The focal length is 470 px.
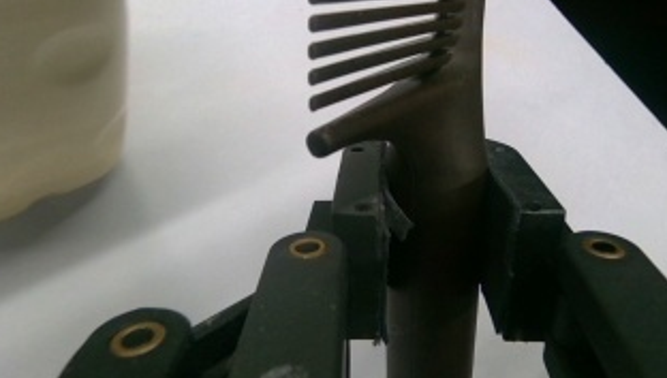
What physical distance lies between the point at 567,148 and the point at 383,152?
0.260 metres

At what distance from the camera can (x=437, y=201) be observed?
0.284 feet

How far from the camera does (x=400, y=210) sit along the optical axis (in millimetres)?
90

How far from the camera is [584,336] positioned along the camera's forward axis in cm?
6.8

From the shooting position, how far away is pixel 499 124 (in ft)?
0.960

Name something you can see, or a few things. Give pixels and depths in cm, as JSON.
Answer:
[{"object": "cream cup", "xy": [9, 65], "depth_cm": 11.0}, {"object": "comb", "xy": [439, 129], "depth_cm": 8.2}]

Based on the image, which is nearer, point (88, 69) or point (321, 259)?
point (321, 259)

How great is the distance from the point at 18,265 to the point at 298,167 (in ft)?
0.370

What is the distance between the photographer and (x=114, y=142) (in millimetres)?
170

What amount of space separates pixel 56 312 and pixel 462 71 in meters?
0.159

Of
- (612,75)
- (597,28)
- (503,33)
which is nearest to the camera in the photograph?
(503,33)

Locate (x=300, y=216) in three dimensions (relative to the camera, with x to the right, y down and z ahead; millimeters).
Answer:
(-14, 12, 215)

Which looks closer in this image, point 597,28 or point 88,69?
point 88,69

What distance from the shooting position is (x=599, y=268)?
0.066 meters

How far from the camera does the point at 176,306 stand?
0.181 meters

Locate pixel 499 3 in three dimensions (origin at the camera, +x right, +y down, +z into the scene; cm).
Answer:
(13.3, -15.0, 35.6)

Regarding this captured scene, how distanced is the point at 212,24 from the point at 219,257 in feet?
0.412

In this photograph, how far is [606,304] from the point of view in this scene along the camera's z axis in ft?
0.191
